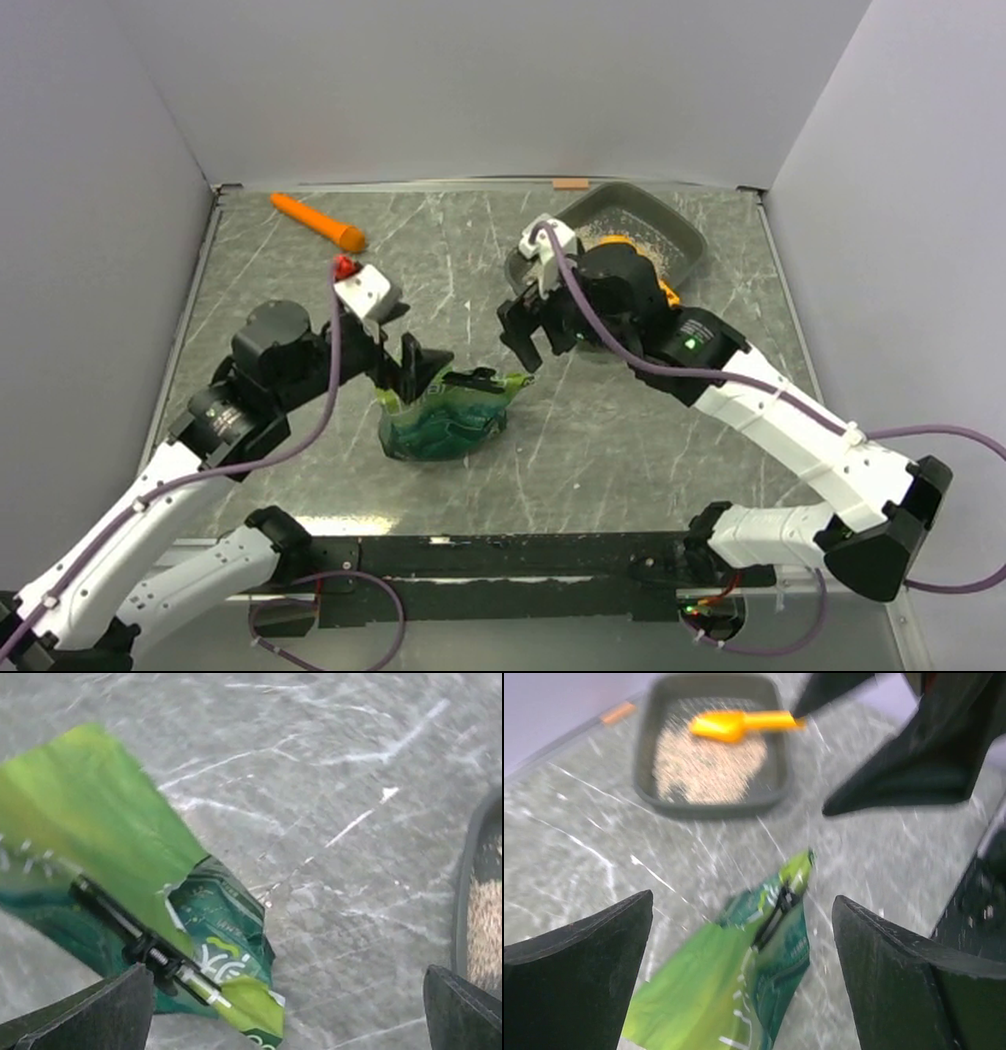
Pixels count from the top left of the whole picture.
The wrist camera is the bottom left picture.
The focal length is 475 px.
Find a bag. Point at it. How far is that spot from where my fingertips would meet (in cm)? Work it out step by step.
Where the fingertips would meet: at (286, 973), depth ≈ 14.9 cm
Bag: at (90, 844), depth ≈ 27.7 cm
Ahead = object depth - fingertip depth = 27.7 - 14.9 = 12.8 cm
Right of the fingertips ≈ -12.0 cm
Down from the fingertips ≈ -6.0 cm
Straight-line distance = sqrt(ahead^2 + right^2 + down^2) = sqrt(12.8^2 + (-12.0)^2 + (-6.0)^2) = 18.5 cm
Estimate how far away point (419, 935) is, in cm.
43.7
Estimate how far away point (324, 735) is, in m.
0.47
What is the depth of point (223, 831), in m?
0.45
